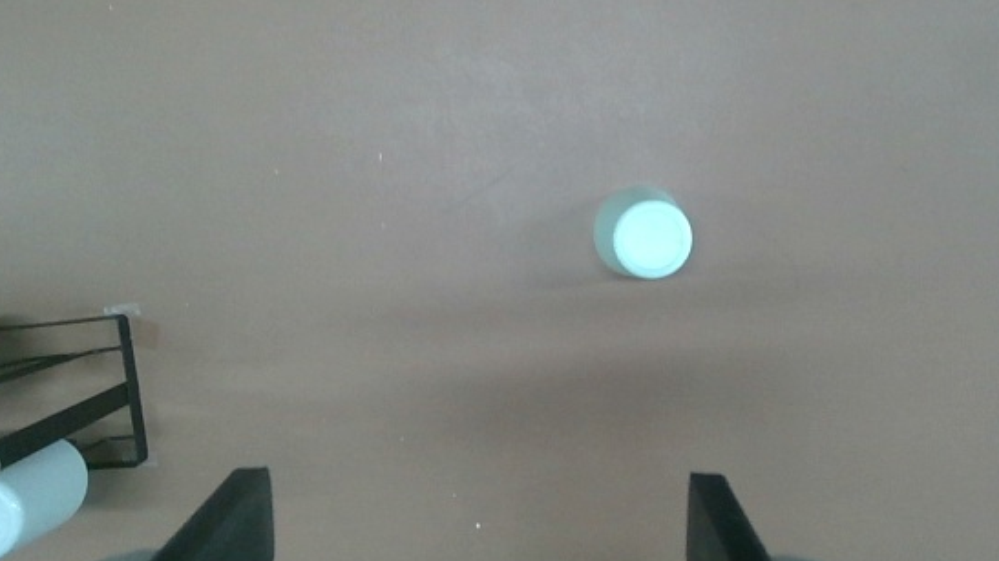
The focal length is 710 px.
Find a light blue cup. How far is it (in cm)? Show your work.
Location: (0, 514)
Endpoints: (0, 473), (26, 541)
Span in pixels = √((26 - 0)² + (541 - 473)²) = 73 px
Physical span ≈ 5.0 cm
Distance from the camera = focal length × physical span / span in pixels = 710 × 5.0 / 73 = 48.6 cm
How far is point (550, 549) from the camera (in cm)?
60.9
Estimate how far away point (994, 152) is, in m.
0.575
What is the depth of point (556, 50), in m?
0.576
